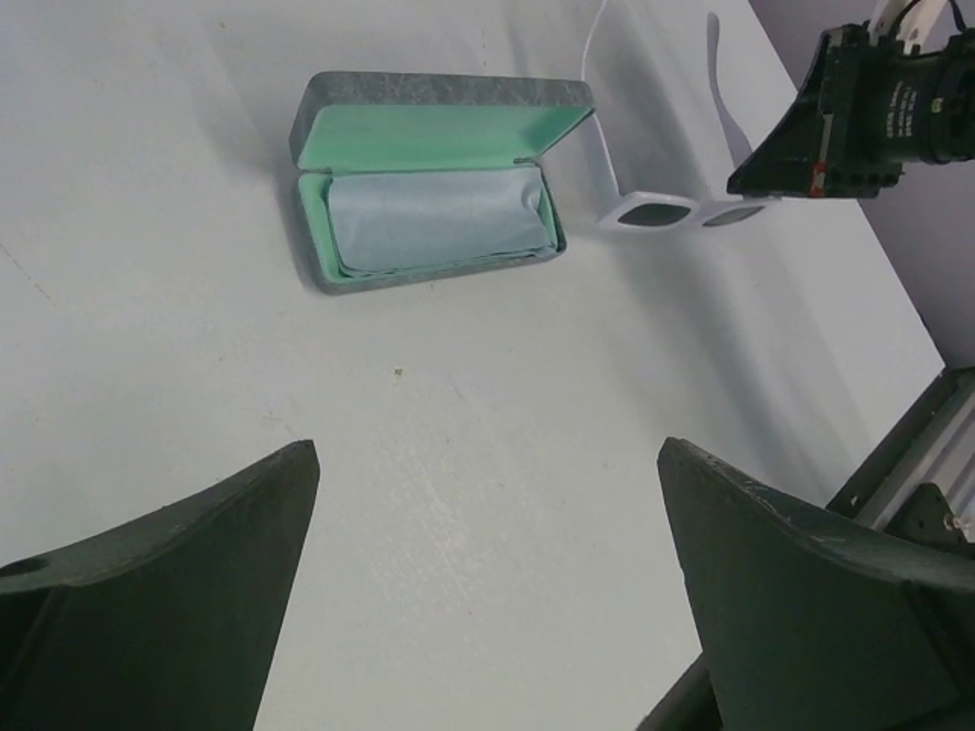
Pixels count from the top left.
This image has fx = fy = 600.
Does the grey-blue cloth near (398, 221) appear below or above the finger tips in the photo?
above
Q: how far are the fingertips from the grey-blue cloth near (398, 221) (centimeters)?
22.9 cm
